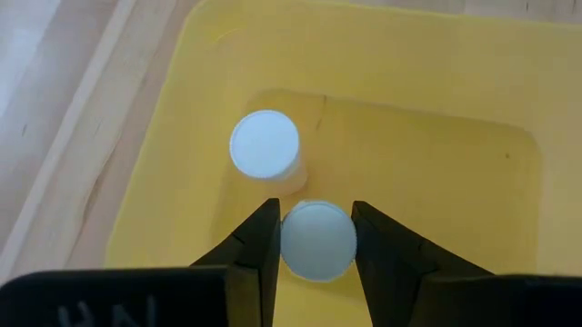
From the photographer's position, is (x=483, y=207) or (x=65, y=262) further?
(x=65, y=262)

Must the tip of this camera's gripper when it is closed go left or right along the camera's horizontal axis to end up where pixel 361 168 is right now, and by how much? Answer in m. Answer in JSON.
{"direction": "right", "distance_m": 0.028}

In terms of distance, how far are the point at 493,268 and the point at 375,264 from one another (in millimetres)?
101

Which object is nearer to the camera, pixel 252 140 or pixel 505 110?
pixel 252 140

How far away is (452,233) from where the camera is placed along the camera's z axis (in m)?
0.153

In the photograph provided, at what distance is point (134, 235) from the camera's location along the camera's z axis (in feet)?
0.371

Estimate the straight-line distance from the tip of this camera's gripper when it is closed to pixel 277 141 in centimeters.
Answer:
3.3

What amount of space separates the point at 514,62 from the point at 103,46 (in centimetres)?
24.9

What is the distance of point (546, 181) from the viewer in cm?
15.3

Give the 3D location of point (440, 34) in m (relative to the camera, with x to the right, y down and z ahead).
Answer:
(0.057, -0.051, 0.113)

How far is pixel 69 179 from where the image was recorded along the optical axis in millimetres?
190

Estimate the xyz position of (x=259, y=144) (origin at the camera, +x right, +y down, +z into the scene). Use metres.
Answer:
(-0.013, -0.008, 0.110)

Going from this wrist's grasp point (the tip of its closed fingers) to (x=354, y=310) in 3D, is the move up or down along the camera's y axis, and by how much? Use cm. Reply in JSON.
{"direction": "down", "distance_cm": 5.5}

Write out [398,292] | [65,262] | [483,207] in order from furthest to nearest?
1. [65,262]
2. [483,207]
3. [398,292]

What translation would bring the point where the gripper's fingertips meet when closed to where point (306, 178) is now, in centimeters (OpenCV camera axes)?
(-0.3, -1.3, 5.4)

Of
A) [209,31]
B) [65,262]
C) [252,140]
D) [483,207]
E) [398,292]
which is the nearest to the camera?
[398,292]

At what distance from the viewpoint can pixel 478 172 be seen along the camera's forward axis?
6.23 inches

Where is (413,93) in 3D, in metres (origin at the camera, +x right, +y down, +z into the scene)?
(0.063, -0.039, 0.155)

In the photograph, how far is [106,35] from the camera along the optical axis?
0.213 metres

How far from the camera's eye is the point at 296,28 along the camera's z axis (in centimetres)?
12.8

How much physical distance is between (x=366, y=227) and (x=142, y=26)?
0.215 m

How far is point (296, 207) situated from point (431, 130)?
4.18 inches

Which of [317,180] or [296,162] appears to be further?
[317,180]

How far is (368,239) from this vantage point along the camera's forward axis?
9.0 centimetres

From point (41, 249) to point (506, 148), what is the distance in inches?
11.07

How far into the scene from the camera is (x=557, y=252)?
0.145m

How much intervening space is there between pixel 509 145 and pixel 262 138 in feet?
0.456
